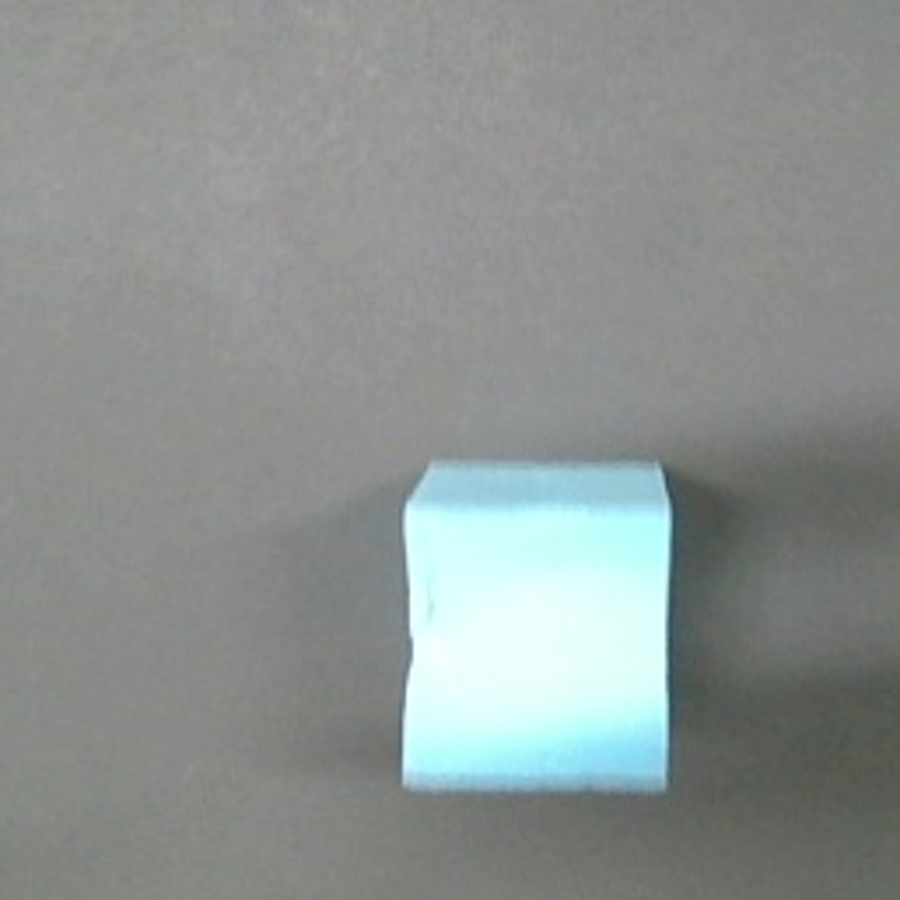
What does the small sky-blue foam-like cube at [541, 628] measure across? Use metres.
Approximately 0.056 metres.
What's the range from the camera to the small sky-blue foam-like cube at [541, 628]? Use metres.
It's roughly 0.287 metres from the lens.
